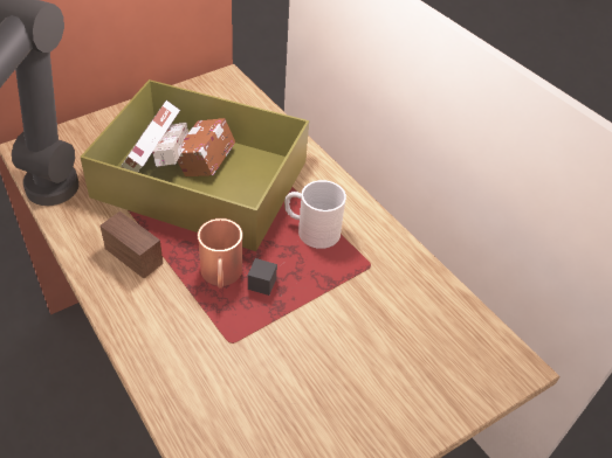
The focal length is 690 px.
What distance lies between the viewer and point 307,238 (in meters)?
1.410

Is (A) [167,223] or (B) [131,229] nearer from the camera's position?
(B) [131,229]

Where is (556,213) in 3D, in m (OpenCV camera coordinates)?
(0.473, -0.030, 1.365)

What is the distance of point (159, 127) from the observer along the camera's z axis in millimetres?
1494

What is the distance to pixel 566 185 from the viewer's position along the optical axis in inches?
51.81

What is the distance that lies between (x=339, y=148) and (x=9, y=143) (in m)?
0.876

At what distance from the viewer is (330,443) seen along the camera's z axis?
44.57 inches

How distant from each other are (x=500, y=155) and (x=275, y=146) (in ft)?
1.601

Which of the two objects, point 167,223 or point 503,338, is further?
point 167,223

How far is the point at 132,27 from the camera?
1626 millimetres

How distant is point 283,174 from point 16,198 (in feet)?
2.563

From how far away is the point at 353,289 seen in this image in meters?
1.354

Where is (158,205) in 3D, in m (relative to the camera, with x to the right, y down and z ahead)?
(-0.307, -0.050, 1.406)

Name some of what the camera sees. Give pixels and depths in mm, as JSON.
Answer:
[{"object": "block", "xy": [131, 244], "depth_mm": 1299}, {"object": "box", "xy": [150, 138], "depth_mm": 1472}, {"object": "mug", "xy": [317, 221], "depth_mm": 1360}]

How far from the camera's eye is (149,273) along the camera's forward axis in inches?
52.77

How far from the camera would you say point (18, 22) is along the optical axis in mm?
1189

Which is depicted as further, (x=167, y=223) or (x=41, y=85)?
(x=167, y=223)

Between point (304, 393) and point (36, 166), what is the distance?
720 mm
